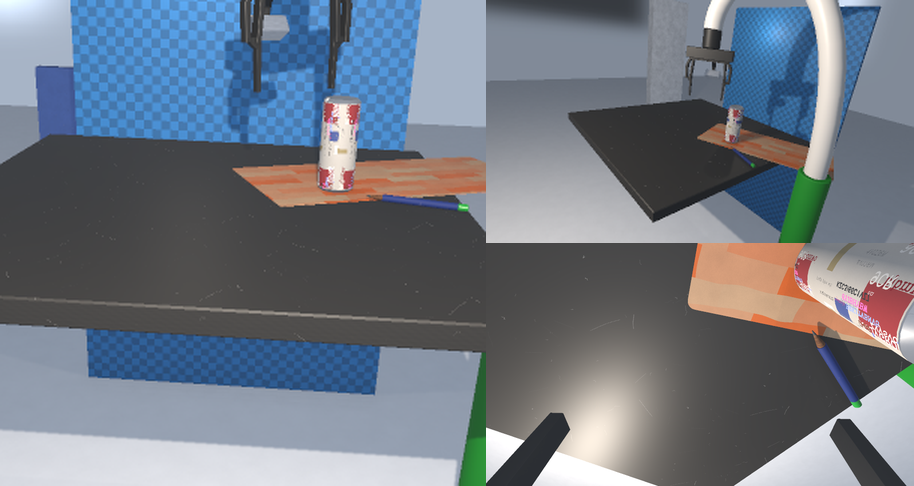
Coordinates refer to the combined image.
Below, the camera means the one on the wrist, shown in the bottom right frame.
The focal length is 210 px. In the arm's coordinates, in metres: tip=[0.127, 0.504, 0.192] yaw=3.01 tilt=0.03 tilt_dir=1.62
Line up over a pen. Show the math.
Pen: at (836, 371)
Spot straight below the gripper: (701, 305)
Offset right in the image ≈ 0.159 m
Offset up in the image ≈ -0.071 m
Image right, in the arm's axes = (cos(yaw), sin(yaw)) = (cos(3.01), sin(3.01)) = (-0.991, 0.131)
Image up, in the arm's axes = (-sin(yaw), cos(yaw)) = (-0.131, -0.991)
Move = offset right × image right + offset up × image up = 0.159 × (-0.991, 0.131) + (-0.071) × (-0.131, -0.991) = (-0.148, 0.091) m
New position = tip + move = (0.127, 0.504) + (-0.148, 0.091) = (-0.021, 0.595) m
Length of the move = √((-0.148)² + 0.091²) = 0.174 m
Lined up to begin with (within 0.02 m)? 0.174 ≥ 0.02, so no
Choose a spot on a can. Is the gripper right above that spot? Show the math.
Can: at (864, 287)
Spot straight below the gripper: (701, 305)
Offset right in the image ≈ 0.083 m
Offset up in the image ≈ 0.043 m
Image right, in the arm's axes = (cos(yaw), sin(yaw)) = (cos(3.01), sin(3.01)) = (-0.991, 0.131)
Image up, in the arm's axes = (-sin(yaw), cos(yaw)) = (-0.131, -0.991)
Move = offset right × image right + offset up × image up = 0.083 × (-0.991, 0.131) + 0.043 × (-0.131, -0.991) = (-0.088, -0.032) m
New position = tip + move = (0.127, 0.504) + (-0.088, -0.032) = (0.039, 0.472) m
Length of the move = √((-0.088)² + (-0.032)²) = 0.094 m
Lined up (within 0.02 m)? 0.094 ≥ 0.02, so no
